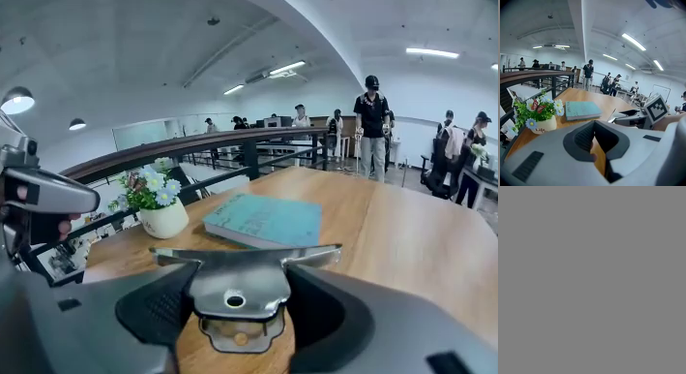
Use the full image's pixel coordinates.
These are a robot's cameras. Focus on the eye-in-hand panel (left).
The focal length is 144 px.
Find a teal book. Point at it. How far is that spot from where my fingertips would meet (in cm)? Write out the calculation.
Where the fingertips would meet: pixel (232, 262), depth: about 10.7 cm
Teal book: pixel (266, 220), depth: about 30.4 cm
Ahead = object depth - fingertip depth = 30.4 - 10.7 = 19.7 cm
Right of the fingertips: about 6.0 cm
Down from the fingertips: about 0.3 cm
Straight-line distance = sqrt(ahead^2 + right^2 + down^2) = sqrt(19.7^2 + 6.0^2 + 0.3^2) = 20.6 cm
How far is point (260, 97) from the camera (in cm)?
491.5
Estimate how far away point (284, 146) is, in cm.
213.6
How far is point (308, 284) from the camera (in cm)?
6.2
